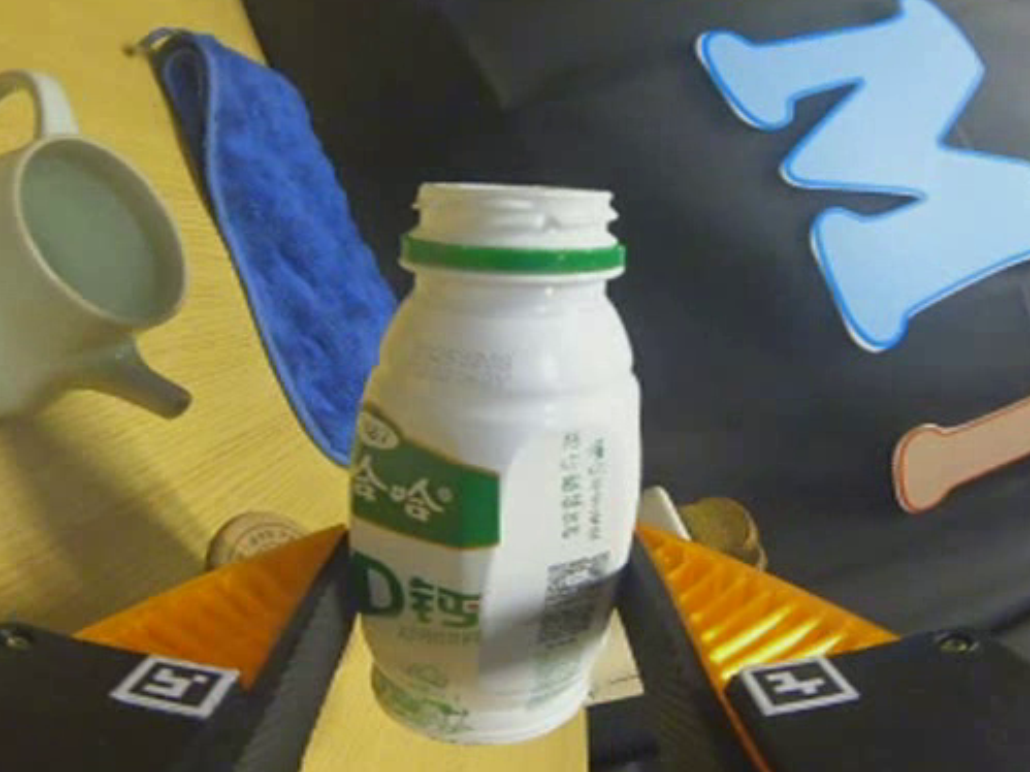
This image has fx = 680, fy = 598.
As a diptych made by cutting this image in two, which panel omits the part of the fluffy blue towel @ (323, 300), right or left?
Right.
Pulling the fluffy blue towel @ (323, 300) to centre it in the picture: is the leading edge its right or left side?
Right.
